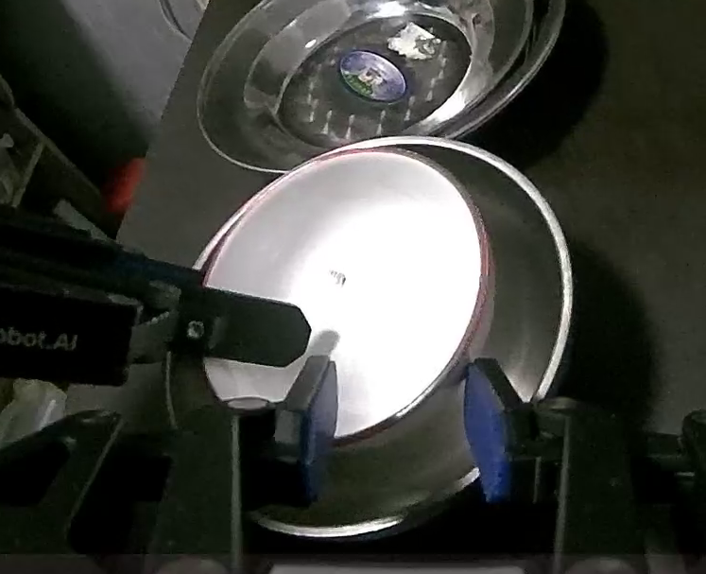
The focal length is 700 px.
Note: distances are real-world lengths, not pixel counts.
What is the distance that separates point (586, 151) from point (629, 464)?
200 mm

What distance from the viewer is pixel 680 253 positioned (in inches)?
8.62

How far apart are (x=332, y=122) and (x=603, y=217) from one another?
0.429ft

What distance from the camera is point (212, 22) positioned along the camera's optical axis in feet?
1.421

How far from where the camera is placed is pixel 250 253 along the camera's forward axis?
0.648ft

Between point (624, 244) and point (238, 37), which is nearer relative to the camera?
point (624, 244)

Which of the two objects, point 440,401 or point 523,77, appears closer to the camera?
point 440,401

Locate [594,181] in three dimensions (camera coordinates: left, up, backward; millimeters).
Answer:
(-90, 38, -249)

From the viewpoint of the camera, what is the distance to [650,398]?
200mm

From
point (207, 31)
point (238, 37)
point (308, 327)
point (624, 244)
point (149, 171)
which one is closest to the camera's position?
point (308, 327)

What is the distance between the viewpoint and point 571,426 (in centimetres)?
9.0

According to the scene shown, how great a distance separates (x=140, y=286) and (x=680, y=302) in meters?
0.164

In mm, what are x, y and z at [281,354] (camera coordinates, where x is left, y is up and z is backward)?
(18, -17, -178)

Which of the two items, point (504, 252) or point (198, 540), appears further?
point (504, 252)

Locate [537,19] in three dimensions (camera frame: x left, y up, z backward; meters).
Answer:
(-0.074, 0.107, -0.260)

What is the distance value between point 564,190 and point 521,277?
100 mm

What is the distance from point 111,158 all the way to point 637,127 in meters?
1.371

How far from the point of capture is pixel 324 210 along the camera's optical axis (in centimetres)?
19.6

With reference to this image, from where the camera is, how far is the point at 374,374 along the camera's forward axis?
0.556 ft

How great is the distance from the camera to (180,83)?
0.407 meters

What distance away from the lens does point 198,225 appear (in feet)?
1.087

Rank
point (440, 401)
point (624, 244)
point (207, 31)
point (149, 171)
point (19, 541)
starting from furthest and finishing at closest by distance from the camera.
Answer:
point (207, 31), point (149, 171), point (624, 244), point (440, 401), point (19, 541)
